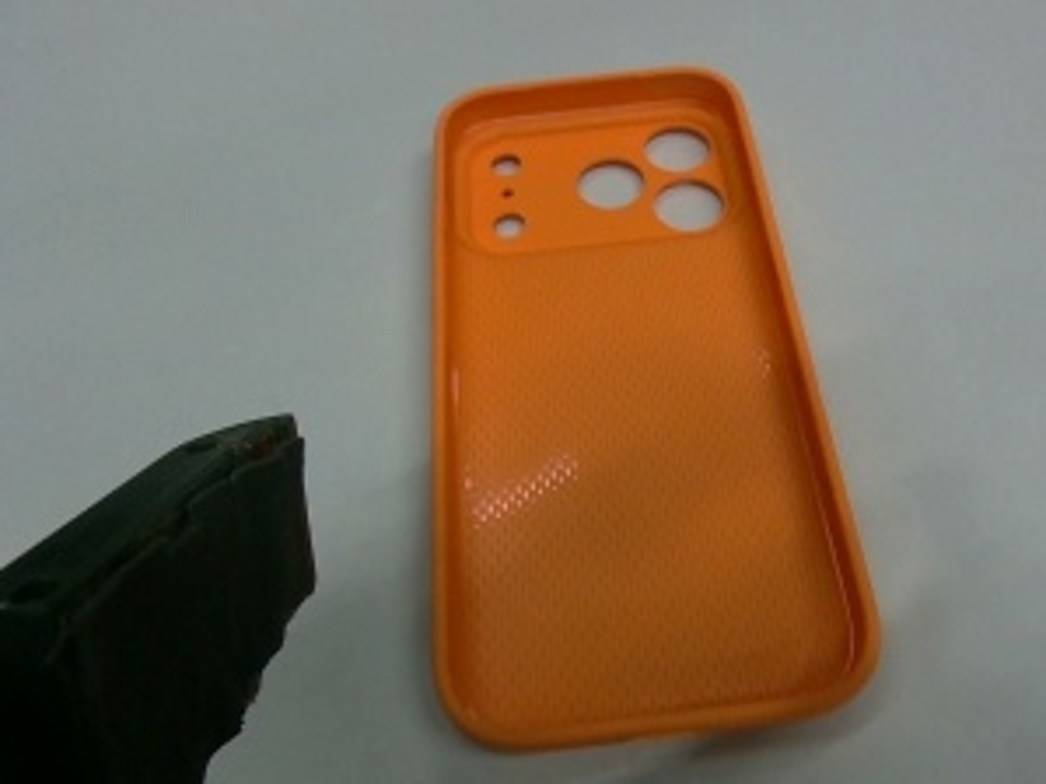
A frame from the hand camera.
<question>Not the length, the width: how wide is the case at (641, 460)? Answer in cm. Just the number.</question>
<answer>7.6</answer>
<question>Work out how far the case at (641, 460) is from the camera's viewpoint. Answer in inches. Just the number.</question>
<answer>5.9</answer>
